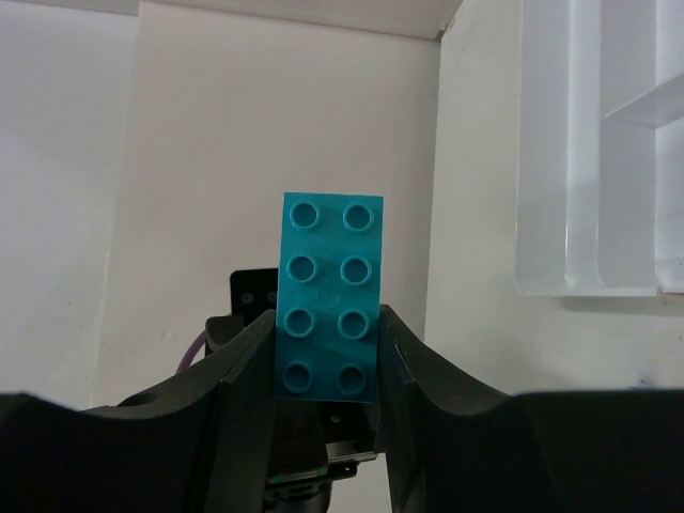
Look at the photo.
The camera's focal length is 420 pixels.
I'm checking: pixel (658,260) further than 530 millimetres from the camera?
Answer:
No.
Distance of pixel (658,260) relative to pixel (49,231) (mm)?
Answer:
932 millimetres.
Does pixel (632,270) lie farther from the camera than pixel (71,345)?
Answer:
No.
What depth would a depth sensor at the camera report for pixel (350,460) (mm)?
Answer:
216 millimetres.
Depth-wise, which is further back, pixel (49,231) or pixel (285,226)?
Answer:
Pixel (49,231).
